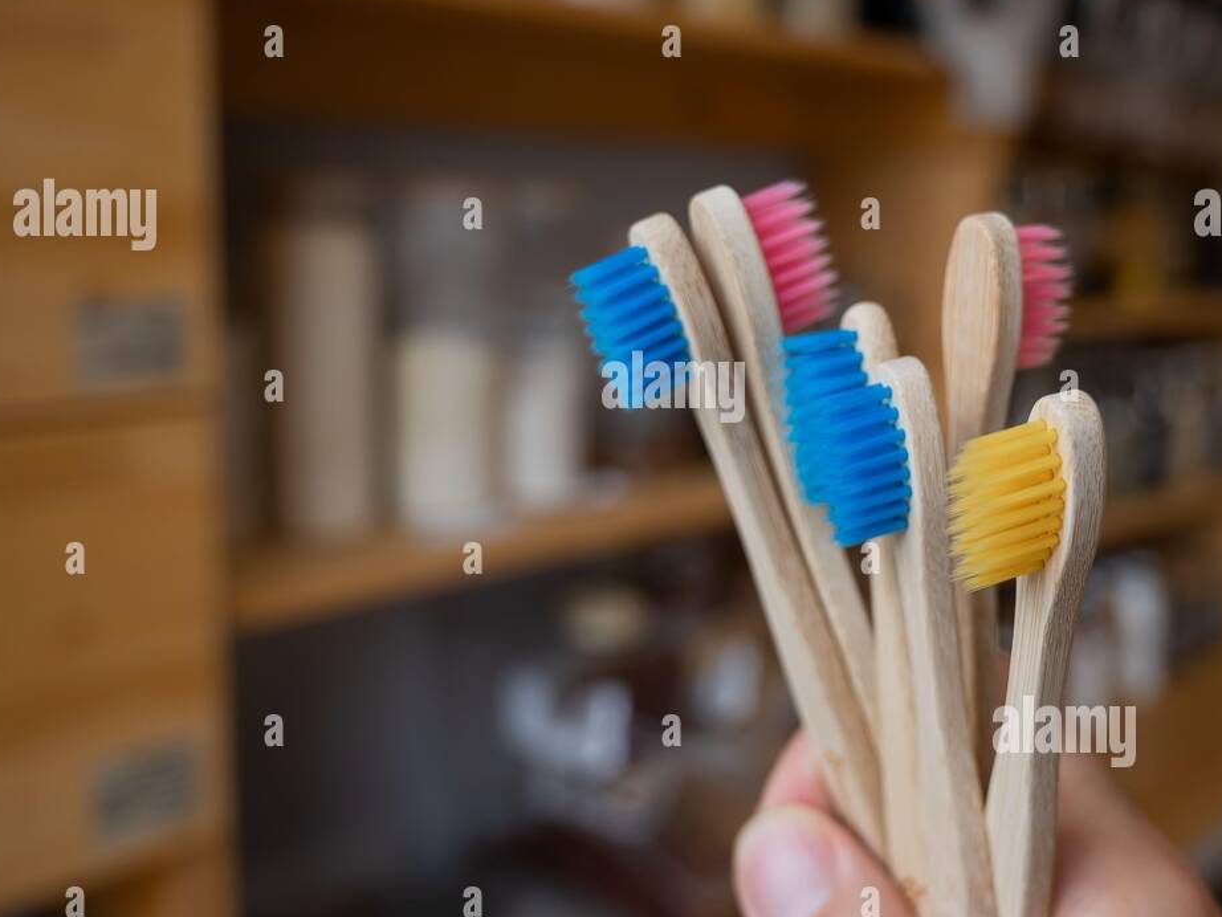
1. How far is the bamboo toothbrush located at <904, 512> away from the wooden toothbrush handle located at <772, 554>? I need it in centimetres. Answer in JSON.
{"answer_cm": 2.9}
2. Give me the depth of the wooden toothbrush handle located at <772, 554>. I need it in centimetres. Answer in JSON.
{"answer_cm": 24.0}
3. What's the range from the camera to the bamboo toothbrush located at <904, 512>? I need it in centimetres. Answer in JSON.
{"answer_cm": 21.9}
